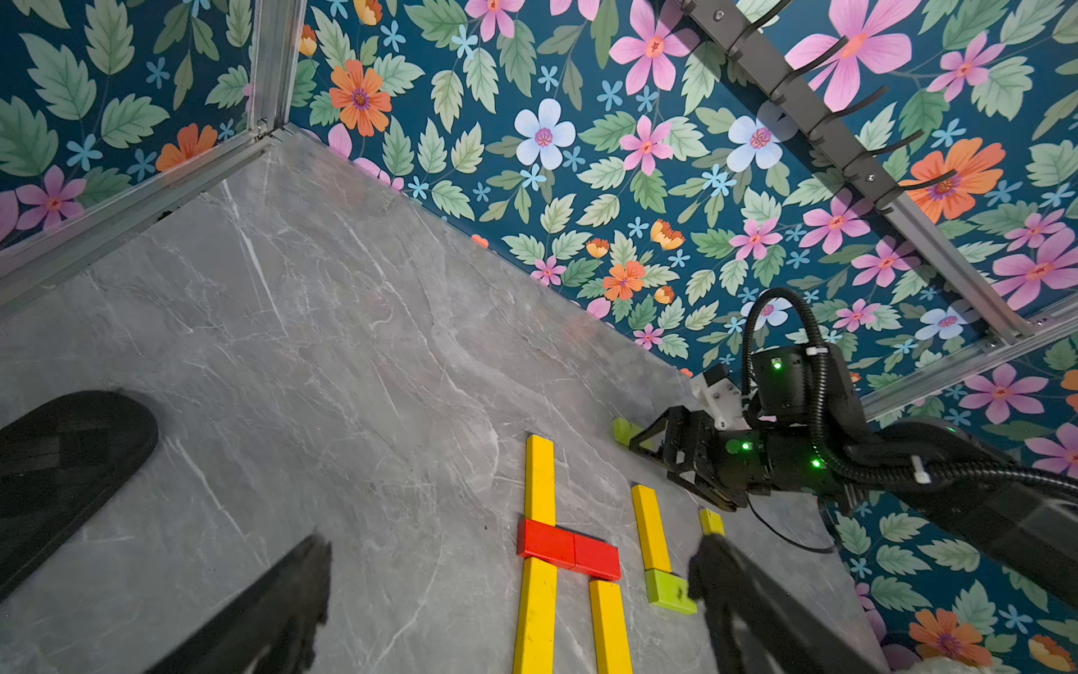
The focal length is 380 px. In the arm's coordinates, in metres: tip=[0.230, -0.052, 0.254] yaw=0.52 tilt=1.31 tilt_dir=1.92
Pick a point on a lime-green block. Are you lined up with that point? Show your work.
Lime-green block: at (668, 588)
Going straight down, the gripper lands at: (316, 673)
Gap right in the picture: about 0.334 m
Gap up in the picture: about 0.085 m
Picture right, in the arm's axes = (cos(yaw), sin(yaw)) = (cos(0.52), sin(0.52)) = (0.868, 0.497)
Picture up, in the arm's axes = (-sin(yaw), cos(yaw)) = (-0.497, 0.868)
Move = gap right * picture right + gap up * picture up = 0.334 * (0.868, 0.497) + 0.085 * (-0.497, 0.868) = (0.248, 0.240) m
Target = tip + move = (0.230, -0.052) + (0.248, 0.240) = (0.478, 0.188) m
Distance to move = sqrt(0.248^2 + 0.240^2) = 0.345 m
Lined up (within 0.02 m)? 0.345 >= 0.02, so no
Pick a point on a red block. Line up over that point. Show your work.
Red block: at (544, 541)
Going straight down, the gripper lands at: (316, 673)
Gap right in the picture: about 0.169 m
Gap up in the picture: about 0.100 m
Picture right, in the arm's axes = (cos(yaw), sin(yaw)) = (cos(0.52), sin(0.52)) = (0.868, 0.497)
Picture up, in the arm's axes = (-sin(yaw), cos(yaw)) = (-0.497, 0.868)
Move = gap right * picture right + gap up * picture up = 0.169 * (0.868, 0.497) + 0.100 * (-0.497, 0.868) = (0.097, 0.171) m
Target = tip + move = (0.230, -0.052) + (0.097, 0.171) = (0.327, 0.119) m
Distance to move = sqrt(0.097^2 + 0.171^2) = 0.197 m
Already lined up (within 0.02 m)? 0.197 >= 0.02, so no
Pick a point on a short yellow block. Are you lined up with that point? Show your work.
Short yellow block: at (540, 509)
Going straight down, the gripper lands at: (316, 673)
Gap right in the picture: about 0.164 m
Gap up in the picture: about 0.128 m
Picture right, in the arm's axes = (cos(yaw), sin(yaw)) = (cos(0.52), sin(0.52)) = (0.868, 0.497)
Picture up, in the arm's axes = (-sin(yaw), cos(yaw)) = (-0.497, 0.868)
Move = gap right * picture right + gap up * picture up = 0.164 * (0.868, 0.497) + 0.128 * (-0.497, 0.868) = (0.079, 0.193) m
Target = tip + move = (0.230, -0.052) + (0.079, 0.193) = (0.309, 0.141) m
Distance to move = sqrt(0.079^2 + 0.193^2) = 0.209 m
Lined up (within 0.02 m)? 0.209 >= 0.02, so no
